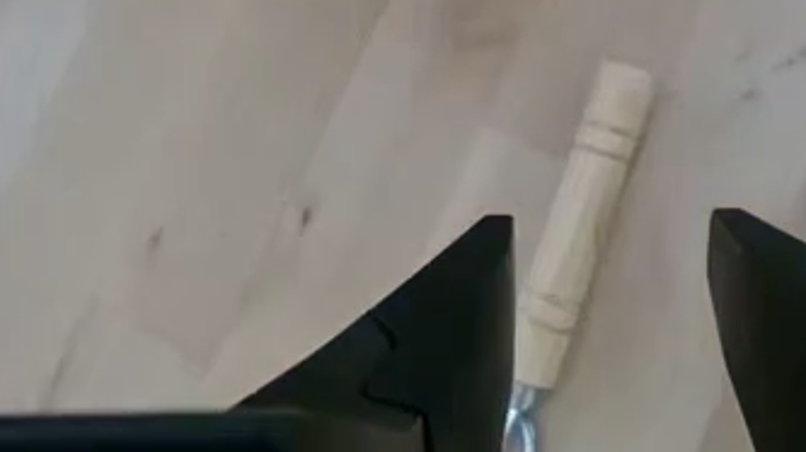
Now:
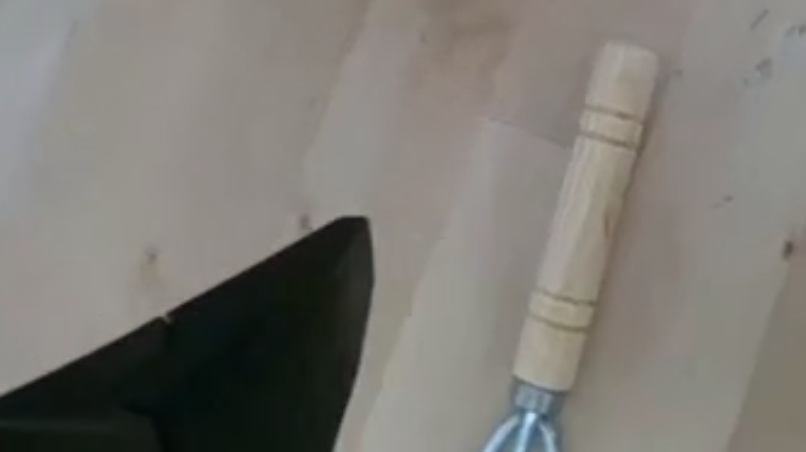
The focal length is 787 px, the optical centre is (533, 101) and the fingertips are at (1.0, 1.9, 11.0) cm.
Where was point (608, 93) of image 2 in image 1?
[605, 109]
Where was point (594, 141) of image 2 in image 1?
[589, 154]
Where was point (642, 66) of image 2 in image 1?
[638, 86]
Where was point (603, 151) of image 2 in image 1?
[597, 163]
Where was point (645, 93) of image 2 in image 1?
[639, 111]
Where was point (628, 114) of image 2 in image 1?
[622, 130]
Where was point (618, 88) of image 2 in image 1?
[614, 105]
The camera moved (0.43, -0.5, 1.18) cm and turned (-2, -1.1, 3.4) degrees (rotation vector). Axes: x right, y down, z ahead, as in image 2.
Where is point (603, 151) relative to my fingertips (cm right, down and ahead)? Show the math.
Same point in image 1: (597, 163)
Lens distortion: small
With the camera's turn undone = (597, 163) rotated by (2, 1.1, -3.4) degrees = (615, 131)
Parallax in y = 131 - 151 = -20 px
Pixels from centre = 131 - 101 = 30 px
Depth = (focal length * move down - pixels from centre * move ahead) / parallax = (787 * (-0.5) - 30 * 1.18) / (-20) = (-393.5 - 35.4) / (-20) = -428.9 / (-20) = 21.4 cm
Right of the camera = (x - centre x) * depth / focal length = (603 - 533) * 21.4 / 787 = 1.9 cm
Down from the camera = (y - centre y) * depth / focal length = (151 - 101) * 21.4 / 787 = 1.4 cm
Offset = (right, down, depth) - fingertips = (1.9, 1.4, 21.4) - (1.0, 1.9, 11.0) = (0.9, -0.5, 10.4) cm
Would the fingertips close on that exact spot? no
